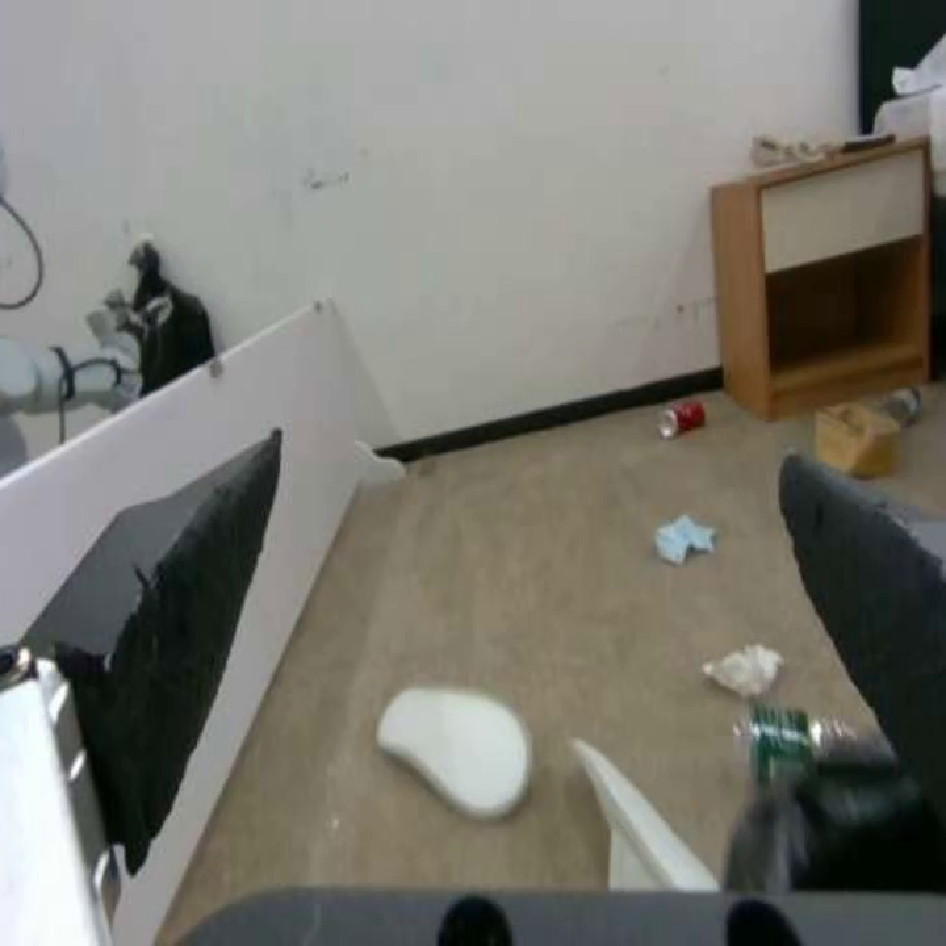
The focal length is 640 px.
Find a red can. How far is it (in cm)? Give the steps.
Position in the image: (685, 418)
Edges: (658, 428), (704, 410)
Size in the image = √((704 - 658)² + (428 - 410)²) = 49 px
Actual size ≈ 12.1 cm
Depth = focal length · actual size / size in the image = 640 · 12.1 / 49 = 158.0 cm
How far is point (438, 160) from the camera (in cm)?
174.9
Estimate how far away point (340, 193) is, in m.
1.771
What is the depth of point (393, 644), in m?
1.108
